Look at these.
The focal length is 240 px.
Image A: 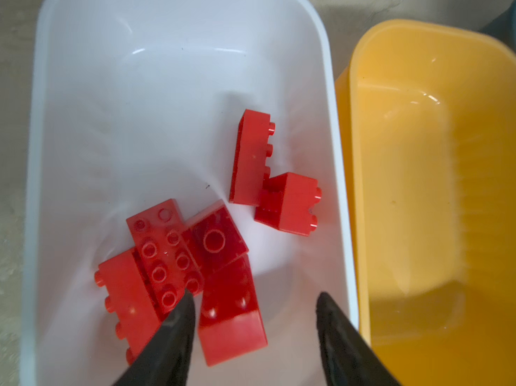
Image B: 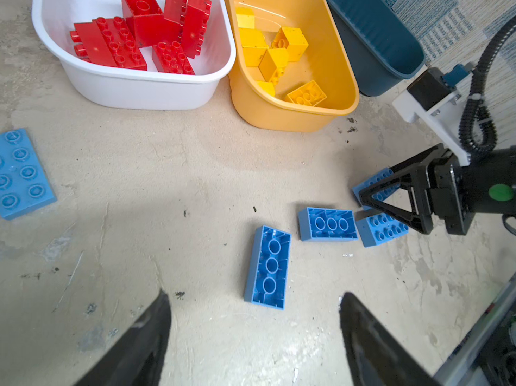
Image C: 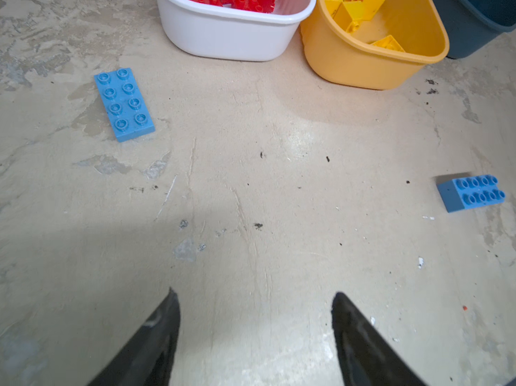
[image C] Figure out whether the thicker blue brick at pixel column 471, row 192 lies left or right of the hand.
Right

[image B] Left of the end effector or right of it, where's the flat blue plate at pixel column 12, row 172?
Left

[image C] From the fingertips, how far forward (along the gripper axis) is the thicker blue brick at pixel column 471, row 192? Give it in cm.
15.6 cm

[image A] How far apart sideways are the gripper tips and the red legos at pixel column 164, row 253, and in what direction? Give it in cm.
5.8 cm left

